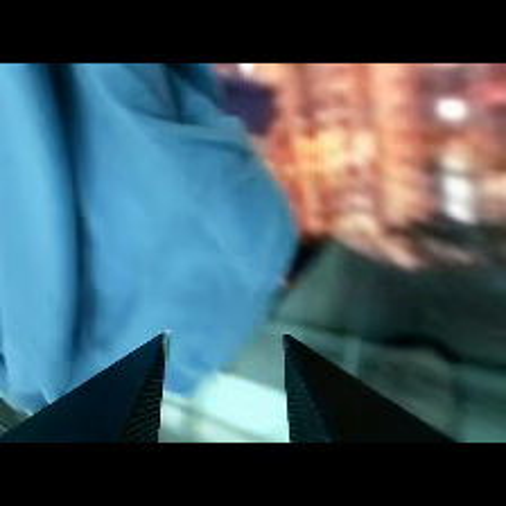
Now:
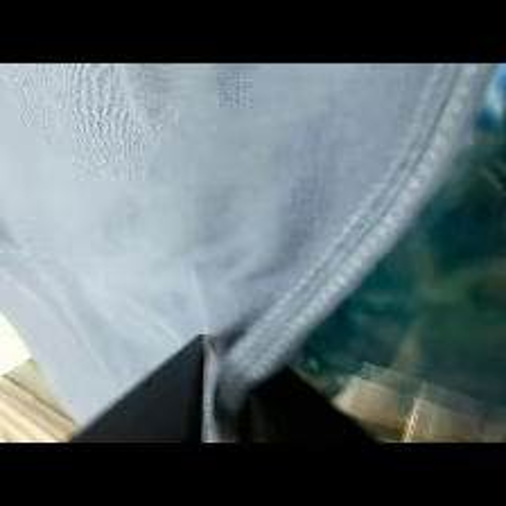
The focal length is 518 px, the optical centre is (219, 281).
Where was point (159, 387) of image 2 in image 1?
on the gripper
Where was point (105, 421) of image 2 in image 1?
on the gripper
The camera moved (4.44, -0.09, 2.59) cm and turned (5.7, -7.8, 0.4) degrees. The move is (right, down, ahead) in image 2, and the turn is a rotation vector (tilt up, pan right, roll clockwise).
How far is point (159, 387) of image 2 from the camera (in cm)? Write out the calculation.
Match in image 1: it moves with the camera, so can't triangulate
Estimated depth ~ 15.0 cm
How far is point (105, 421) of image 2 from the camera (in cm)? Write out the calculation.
Match in image 1: it moves with the camera, so can't triangulate
Estimated depth ~ 13.0 cm
